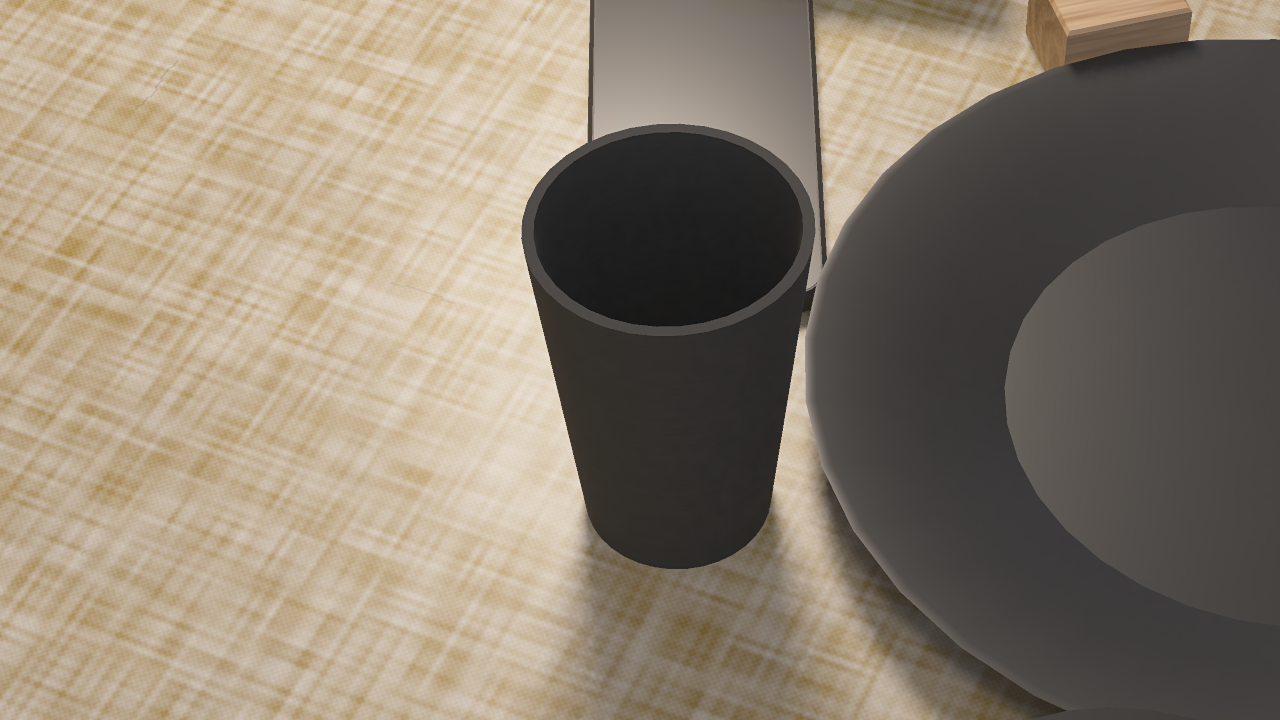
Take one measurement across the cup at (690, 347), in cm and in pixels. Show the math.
Actual size ≈ 6.4 cm
Edge pixels: (541, 323), (793, 365)
Size in the image = √((793 − 541)² + (365 − 323)²) = 255 px
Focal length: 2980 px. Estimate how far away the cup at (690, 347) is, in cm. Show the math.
Depth = focal length × actual size ÷ size in the image = 2980 × 6.4 ÷ 255 = 74.8 cm
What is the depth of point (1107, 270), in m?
0.85
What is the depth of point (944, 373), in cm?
82.1
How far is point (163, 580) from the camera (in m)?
0.79
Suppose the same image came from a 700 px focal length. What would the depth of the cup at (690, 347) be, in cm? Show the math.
Depth = focal length × actual size ÷ size in the image = 700 × 6.4 ÷ 255 = 17.6 cm
